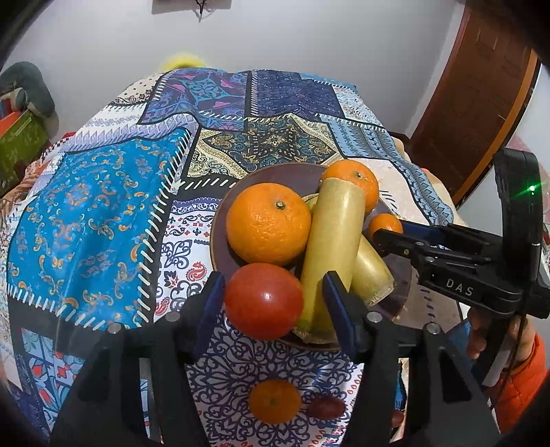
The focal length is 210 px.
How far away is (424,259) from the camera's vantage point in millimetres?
117

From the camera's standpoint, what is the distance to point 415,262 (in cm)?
12.9

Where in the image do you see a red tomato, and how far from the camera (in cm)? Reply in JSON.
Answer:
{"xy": [263, 301], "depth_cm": 10.5}

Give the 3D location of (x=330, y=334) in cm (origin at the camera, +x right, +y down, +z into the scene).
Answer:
(3.6, 7.3, 12.1)

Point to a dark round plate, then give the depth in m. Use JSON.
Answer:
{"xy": [220, 241], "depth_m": 0.166}

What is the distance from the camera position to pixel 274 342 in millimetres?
140

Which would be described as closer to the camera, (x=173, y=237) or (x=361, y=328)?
(x=361, y=328)

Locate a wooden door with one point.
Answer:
(481, 103)

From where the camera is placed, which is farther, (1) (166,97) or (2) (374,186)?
(1) (166,97)

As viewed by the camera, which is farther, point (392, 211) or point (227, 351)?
point (392, 211)

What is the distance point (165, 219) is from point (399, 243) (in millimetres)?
207

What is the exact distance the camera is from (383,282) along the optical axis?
0.145m

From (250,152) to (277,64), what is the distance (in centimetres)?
109.9

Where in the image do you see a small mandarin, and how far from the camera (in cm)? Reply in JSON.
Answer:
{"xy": [274, 401], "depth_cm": 9.4}

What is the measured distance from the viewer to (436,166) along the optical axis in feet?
4.992

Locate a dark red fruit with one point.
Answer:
[325,407]

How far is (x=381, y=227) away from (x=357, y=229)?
5.4cm

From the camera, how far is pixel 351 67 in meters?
1.113

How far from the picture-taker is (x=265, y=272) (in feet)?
0.378

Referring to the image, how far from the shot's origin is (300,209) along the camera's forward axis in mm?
153

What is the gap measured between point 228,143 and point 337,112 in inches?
10.61

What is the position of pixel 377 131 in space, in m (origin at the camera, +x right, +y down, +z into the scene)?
(0.231, -0.205, 0.411)
